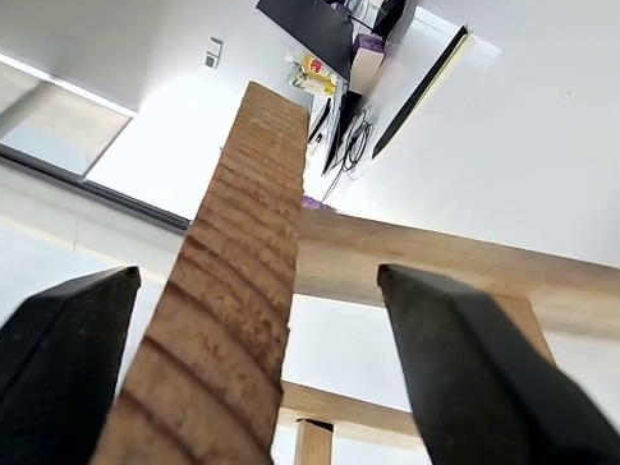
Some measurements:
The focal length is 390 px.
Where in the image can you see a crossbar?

(473, 274)

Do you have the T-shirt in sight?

No.

